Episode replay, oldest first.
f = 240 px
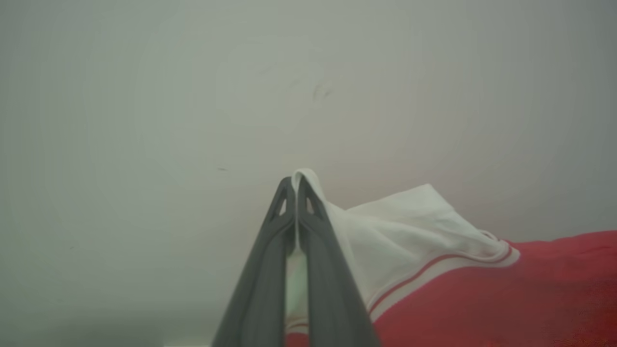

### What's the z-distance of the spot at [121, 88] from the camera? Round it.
25 centimetres

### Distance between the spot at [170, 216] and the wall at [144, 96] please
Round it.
15 centimetres

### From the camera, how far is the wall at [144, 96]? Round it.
25 centimetres

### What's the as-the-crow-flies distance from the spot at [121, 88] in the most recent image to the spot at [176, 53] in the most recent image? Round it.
8 centimetres

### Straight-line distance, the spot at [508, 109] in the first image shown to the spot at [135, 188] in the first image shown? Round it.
47 centimetres

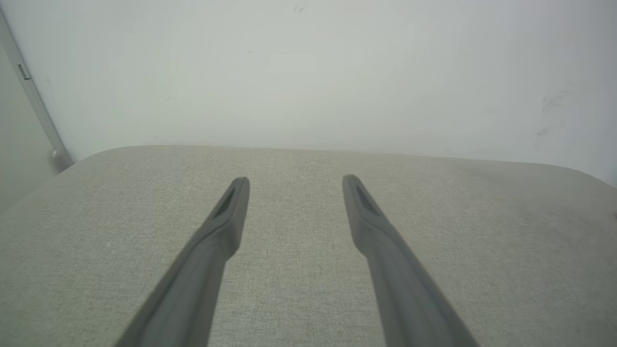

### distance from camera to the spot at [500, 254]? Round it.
27 centimetres

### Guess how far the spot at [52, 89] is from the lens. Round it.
58 centimetres

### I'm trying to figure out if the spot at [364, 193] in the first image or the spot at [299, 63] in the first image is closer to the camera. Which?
The spot at [299, 63] in the first image

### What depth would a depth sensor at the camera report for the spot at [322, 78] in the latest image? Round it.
58 centimetres

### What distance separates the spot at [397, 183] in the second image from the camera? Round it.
38 centimetres

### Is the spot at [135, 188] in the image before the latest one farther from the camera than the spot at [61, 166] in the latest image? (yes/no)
No

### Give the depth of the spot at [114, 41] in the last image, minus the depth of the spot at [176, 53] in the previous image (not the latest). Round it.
29 centimetres

